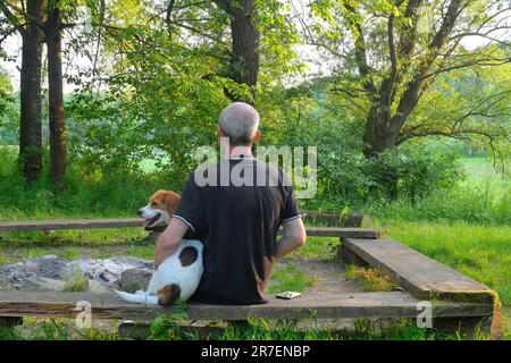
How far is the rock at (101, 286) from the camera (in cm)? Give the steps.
Edge pixels: (88, 284), (111, 290)
True span ≈ 23.4 cm
Apparent span = √((111 - 88)² + (290 - 284)²) = 24 px
Focal length ≈ 610 px
Distance = focal length × true span / apparent span = 610 × 23.4 / 24 = 594.8 cm
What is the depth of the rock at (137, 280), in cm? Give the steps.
Edge pixels: (119, 280), (149, 280)
True span ≈ 27.5 cm
Apparent span = 149 - 119 = 30 px
Distance = focal length × true span / apparent span = 610 × 27.5 / 30 = 559.2 cm
